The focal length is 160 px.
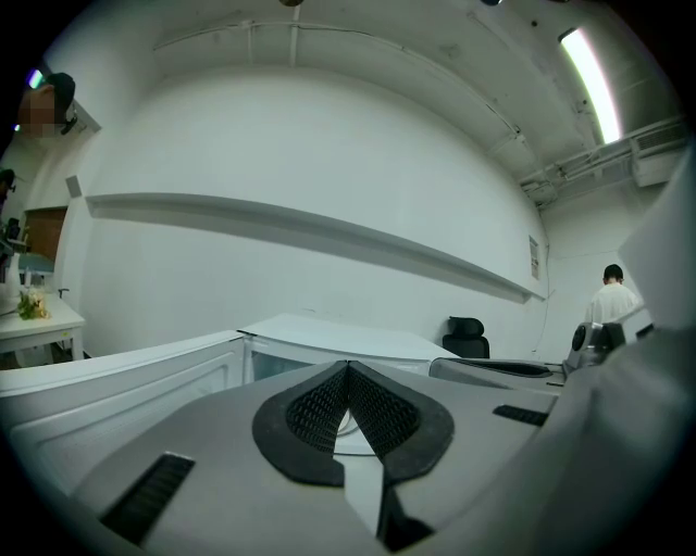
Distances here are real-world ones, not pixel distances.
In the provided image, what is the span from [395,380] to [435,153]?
1.591 m

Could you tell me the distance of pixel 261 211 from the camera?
0.800 metres

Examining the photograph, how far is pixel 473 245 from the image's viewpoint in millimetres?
1070

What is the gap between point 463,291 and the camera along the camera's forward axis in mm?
1189

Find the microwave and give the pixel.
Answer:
(327, 336)

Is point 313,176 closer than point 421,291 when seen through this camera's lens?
Yes

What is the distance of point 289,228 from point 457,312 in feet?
4.468

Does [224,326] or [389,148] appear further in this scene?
[389,148]

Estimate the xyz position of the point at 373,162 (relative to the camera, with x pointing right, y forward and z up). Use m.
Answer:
(0.159, 0.884, 0.737)

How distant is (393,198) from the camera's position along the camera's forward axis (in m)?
0.902

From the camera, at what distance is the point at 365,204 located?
85.8 cm

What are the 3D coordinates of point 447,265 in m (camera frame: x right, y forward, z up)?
(0.764, 1.146, 0.116)

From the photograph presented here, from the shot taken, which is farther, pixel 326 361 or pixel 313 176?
pixel 313 176

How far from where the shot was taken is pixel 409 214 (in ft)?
3.032

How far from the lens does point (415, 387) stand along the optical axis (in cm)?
7.0

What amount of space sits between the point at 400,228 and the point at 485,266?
2.807 feet

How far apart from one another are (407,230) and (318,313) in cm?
70.9

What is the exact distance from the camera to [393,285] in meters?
1.030
